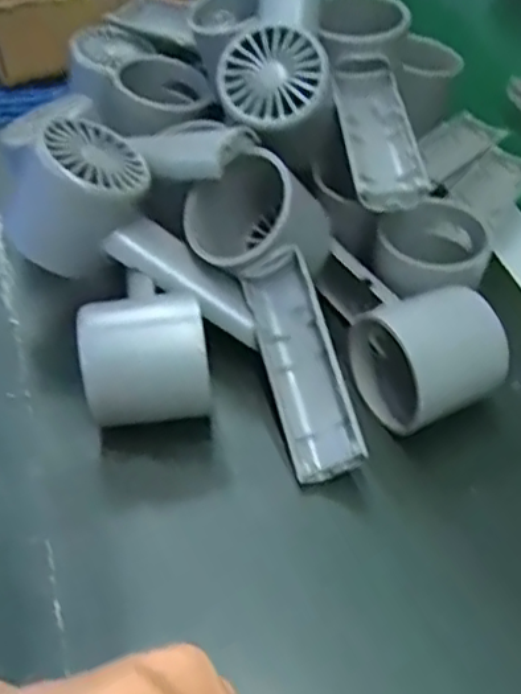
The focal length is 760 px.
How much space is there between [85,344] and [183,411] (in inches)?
2.14

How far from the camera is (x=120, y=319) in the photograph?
0.324 meters

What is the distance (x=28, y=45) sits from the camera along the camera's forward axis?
1.844 feet

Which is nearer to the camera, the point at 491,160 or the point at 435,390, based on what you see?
the point at 435,390

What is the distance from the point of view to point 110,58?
1.506ft

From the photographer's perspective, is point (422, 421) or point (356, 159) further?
point (356, 159)

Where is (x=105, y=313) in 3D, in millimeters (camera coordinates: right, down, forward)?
(-65, -14, 326)

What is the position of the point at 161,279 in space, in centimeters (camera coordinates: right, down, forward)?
(-4.7, -3.2, 37.1)

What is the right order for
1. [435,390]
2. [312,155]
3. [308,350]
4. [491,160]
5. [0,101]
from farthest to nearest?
[0,101]
[491,160]
[312,155]
[308,350]
[435,390]

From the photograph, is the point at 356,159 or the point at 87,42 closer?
the point at 356,159

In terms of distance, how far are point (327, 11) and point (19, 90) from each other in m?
0.236

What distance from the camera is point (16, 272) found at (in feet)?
1.414

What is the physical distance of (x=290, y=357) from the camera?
1.170ft

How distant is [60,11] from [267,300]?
30.2 centimetres

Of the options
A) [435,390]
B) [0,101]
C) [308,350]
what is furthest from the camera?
[0,101]

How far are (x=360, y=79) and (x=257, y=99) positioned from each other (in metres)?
0.076

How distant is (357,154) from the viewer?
36.9 cm

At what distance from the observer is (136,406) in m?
0.339

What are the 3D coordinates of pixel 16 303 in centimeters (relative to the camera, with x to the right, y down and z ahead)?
(-12.9, -2.3, 41.2)

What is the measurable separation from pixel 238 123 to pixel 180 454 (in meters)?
0.154

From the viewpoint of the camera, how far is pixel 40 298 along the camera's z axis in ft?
1.352

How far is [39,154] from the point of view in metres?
0.344

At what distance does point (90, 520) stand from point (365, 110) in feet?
0.810
